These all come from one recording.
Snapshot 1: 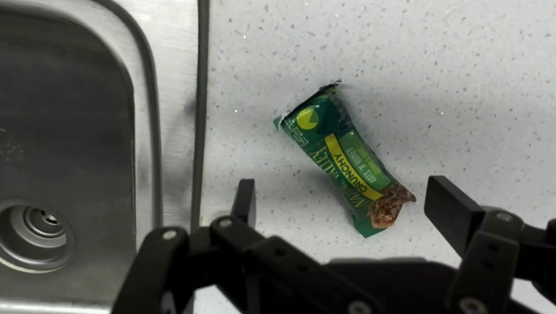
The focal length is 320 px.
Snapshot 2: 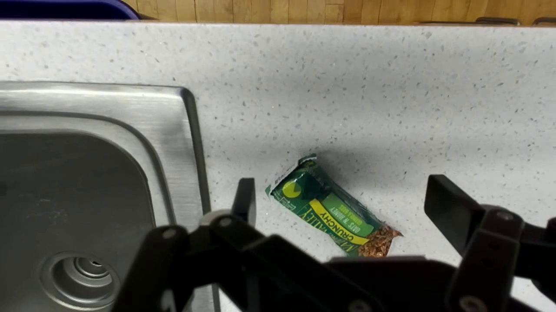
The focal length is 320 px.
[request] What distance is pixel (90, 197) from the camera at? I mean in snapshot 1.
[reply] approx. 389 mm
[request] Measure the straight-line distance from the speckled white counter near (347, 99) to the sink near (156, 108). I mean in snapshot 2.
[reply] approx. 142 mm
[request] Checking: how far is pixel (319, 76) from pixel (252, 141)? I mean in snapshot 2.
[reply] approx. 72 mm
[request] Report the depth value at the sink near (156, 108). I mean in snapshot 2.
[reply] approx. 232 mm
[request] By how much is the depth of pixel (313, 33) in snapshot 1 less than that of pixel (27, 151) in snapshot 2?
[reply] 169 mm
